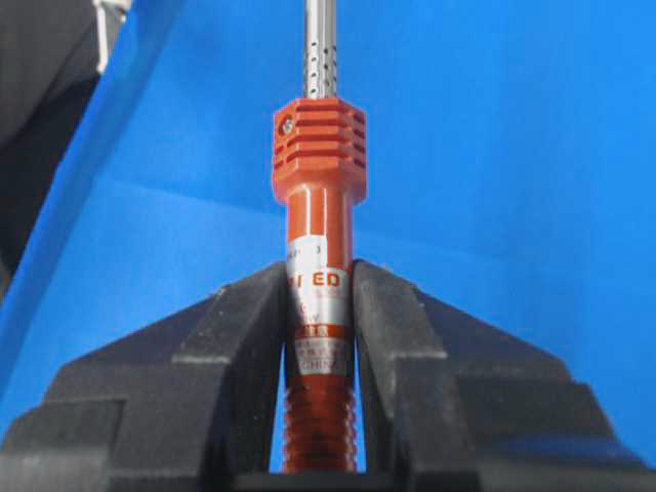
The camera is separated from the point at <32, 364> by 274mm.
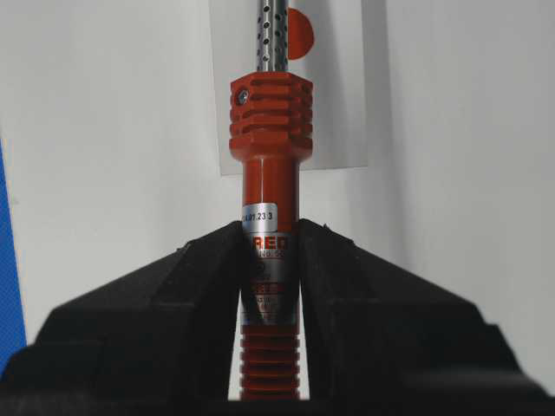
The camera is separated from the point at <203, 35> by 230mm.
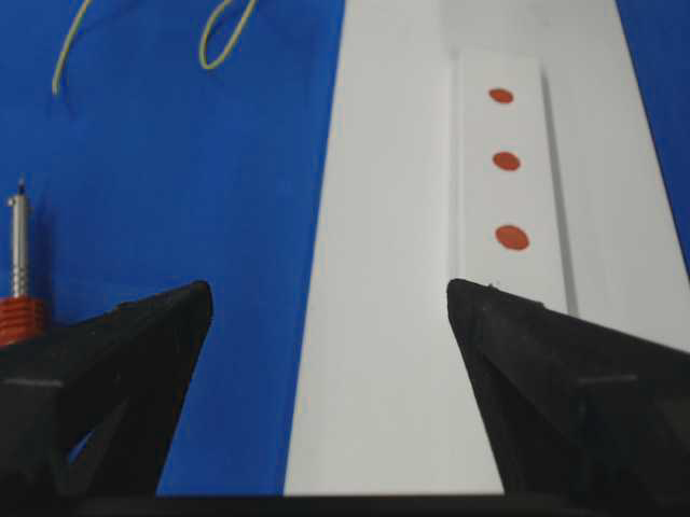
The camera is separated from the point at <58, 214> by 408mm.
